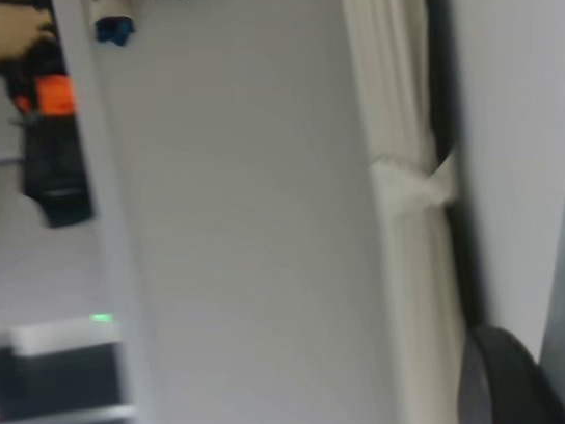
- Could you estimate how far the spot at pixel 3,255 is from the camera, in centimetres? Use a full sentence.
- The camera sees the spot at pixel 3,255 at a depth of 346.2 cm.
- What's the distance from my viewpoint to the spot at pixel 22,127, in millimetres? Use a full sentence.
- Relative to the camera, the spot at pixel 22,127 sits at a depth of 3287 mm.
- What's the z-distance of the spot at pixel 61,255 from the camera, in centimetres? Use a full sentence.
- Measured from the camera, the spot at pixel 61,255 is 344.0 cm away.
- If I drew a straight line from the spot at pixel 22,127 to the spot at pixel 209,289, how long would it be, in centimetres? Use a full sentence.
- The straight-line distance between the spot at pixel 22,127 and the spot at pixel 209,289 is 217.8 cm.
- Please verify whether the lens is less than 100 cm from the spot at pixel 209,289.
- no
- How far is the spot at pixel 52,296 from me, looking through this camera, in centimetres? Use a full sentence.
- From where the picture was taken, the spot at pixel 52,296 is about 347.0 cm away.
